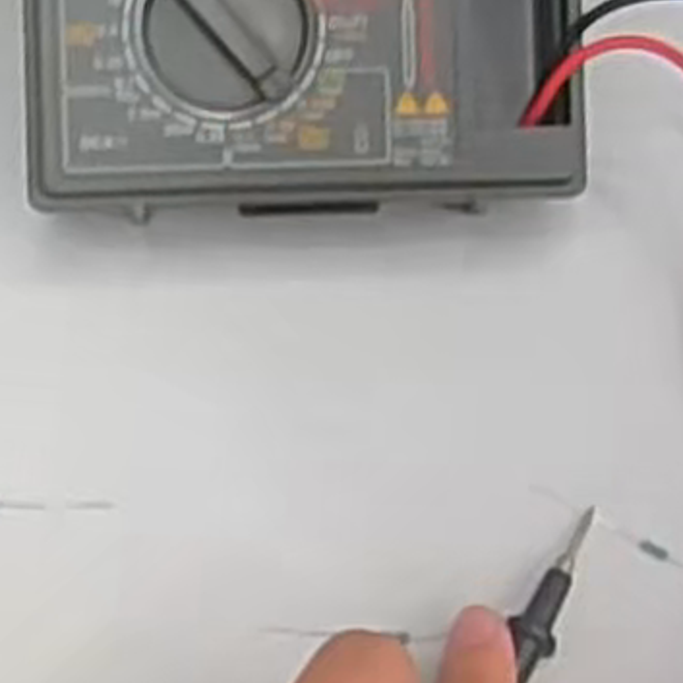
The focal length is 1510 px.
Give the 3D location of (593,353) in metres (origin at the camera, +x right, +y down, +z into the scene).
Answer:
(0.057, 0.002, 0.349)

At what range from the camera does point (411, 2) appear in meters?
0.32

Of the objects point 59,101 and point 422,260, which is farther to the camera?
point 422,260

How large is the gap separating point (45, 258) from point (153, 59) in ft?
0.19

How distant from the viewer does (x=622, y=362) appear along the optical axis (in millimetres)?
348

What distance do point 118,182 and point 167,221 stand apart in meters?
0.03

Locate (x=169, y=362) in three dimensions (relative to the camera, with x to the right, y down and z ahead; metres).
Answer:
(-0.039, 0.005, 0.343)

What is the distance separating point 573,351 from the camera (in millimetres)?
349

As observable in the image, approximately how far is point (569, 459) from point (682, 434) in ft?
0.09

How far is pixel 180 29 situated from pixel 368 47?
0.04 meters

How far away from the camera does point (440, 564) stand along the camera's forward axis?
32.9 centimetres

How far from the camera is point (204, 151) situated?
0.33 m

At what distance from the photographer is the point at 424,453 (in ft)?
1.11

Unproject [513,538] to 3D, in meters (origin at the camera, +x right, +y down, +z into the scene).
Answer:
(0.037, 0.042, 0.331)

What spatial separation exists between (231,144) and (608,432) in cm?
10.6

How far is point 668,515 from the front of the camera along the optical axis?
336 millimetres

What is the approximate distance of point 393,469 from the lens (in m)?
0.34

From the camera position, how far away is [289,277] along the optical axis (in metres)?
0.35

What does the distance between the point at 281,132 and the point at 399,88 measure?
0.090 feet
